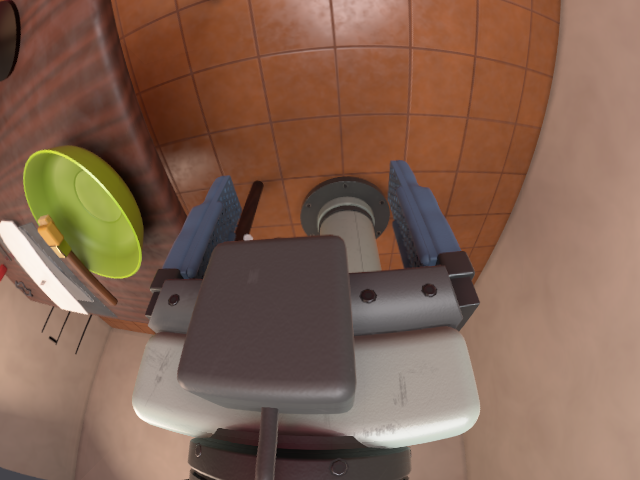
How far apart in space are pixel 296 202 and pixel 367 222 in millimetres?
394

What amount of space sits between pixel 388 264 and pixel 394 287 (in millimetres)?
1703

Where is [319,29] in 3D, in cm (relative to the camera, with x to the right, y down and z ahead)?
(-0.2, -79.0, 75.2)

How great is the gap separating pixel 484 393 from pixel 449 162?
181.9 centimetres

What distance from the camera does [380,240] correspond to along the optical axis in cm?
154.6

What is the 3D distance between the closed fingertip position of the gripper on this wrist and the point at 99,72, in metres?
0.402

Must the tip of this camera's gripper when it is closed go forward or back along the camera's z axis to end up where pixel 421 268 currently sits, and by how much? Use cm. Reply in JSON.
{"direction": "back", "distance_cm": 8.1}

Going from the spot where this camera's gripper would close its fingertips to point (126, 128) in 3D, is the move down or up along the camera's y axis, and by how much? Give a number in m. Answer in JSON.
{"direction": "up", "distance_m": 0.145}

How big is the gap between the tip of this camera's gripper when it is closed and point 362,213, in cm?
108.9

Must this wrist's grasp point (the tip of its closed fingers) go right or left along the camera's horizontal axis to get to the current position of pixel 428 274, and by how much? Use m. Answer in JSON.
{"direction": "right", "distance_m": 0.038}

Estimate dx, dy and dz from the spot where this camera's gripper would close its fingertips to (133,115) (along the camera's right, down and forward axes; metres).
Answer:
(-0.292, -0.166, 0.152)

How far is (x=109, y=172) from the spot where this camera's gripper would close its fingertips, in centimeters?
36.5

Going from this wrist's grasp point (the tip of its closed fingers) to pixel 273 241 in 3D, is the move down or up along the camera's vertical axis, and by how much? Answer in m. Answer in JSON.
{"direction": "down", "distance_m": 0.034}

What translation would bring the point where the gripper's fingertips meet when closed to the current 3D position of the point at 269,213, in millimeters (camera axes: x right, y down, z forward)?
(-271, -112, 1248)

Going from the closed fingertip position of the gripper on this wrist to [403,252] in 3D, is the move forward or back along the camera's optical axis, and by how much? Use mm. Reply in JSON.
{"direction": "back", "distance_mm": 33}

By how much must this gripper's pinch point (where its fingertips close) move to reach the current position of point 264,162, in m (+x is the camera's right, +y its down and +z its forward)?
(-0.258, -0.335, 1.024)

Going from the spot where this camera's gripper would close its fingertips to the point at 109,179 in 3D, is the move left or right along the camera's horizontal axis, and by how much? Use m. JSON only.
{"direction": "left", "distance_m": 0.316}

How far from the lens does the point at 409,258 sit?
4.58 inches

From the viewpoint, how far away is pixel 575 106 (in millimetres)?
650

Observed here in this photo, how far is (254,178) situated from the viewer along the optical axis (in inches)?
48.87
